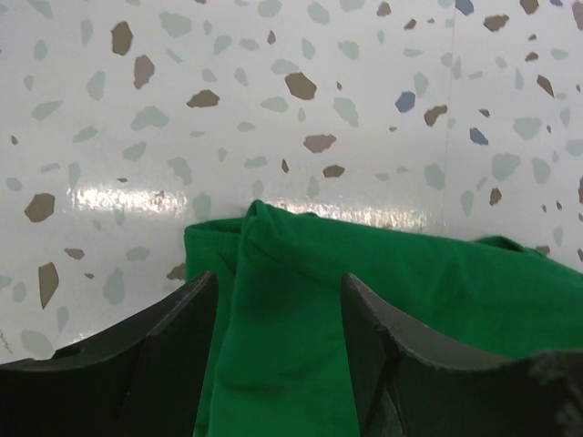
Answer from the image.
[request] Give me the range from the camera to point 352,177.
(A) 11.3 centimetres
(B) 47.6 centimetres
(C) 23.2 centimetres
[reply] (C)
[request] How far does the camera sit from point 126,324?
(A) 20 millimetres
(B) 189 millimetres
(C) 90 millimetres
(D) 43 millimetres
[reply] (C)
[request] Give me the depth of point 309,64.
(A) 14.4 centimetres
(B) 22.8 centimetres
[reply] (B)
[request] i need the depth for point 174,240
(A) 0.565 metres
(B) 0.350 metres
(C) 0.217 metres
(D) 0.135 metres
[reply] (C)
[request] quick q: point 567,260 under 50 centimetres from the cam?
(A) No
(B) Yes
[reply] (B)
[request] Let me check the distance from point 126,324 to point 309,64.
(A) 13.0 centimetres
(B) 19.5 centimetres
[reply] (B)
